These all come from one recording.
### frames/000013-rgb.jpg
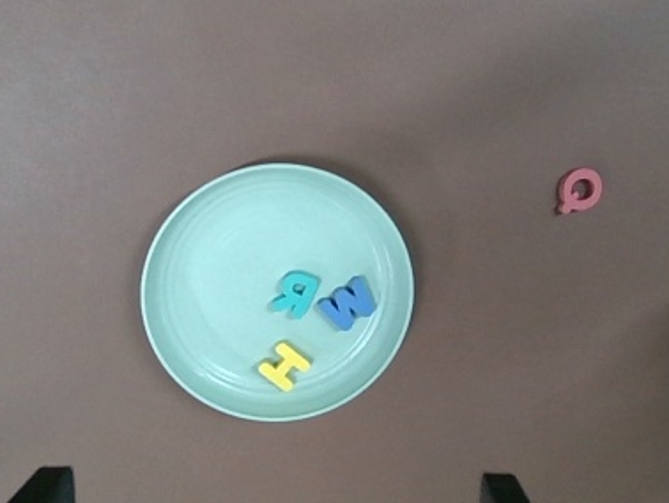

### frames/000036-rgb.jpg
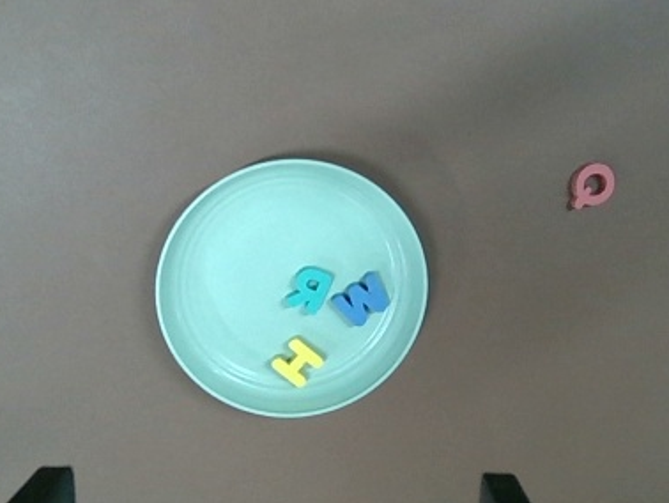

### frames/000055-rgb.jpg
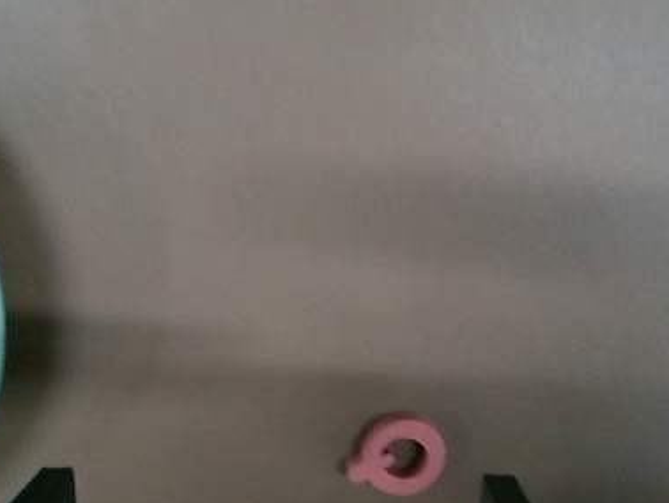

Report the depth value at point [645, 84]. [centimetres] 25.1 cm
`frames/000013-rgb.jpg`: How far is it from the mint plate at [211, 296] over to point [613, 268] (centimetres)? 32.4 cm
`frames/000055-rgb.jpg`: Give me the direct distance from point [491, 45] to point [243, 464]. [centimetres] 18.3 cm
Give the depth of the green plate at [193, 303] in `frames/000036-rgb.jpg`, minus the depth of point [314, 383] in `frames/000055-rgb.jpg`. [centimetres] 25.0 cm
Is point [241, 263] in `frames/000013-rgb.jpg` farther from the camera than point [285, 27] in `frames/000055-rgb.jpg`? yes
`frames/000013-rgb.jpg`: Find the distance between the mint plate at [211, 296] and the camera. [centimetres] 51.8 cm
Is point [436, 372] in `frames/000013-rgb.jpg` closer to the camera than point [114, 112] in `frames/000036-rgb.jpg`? no
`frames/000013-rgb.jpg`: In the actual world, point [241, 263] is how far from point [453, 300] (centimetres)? 17.2 cm
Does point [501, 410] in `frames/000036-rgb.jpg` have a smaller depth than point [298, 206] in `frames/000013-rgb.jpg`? no
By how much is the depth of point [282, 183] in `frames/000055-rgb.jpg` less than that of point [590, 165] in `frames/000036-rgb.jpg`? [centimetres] 28.6 cm
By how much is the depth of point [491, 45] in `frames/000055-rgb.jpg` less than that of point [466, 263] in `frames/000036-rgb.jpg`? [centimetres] 30.2 cm
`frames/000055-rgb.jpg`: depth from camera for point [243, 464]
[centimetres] 26.8 cm
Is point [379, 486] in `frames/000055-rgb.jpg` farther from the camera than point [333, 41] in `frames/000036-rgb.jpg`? no
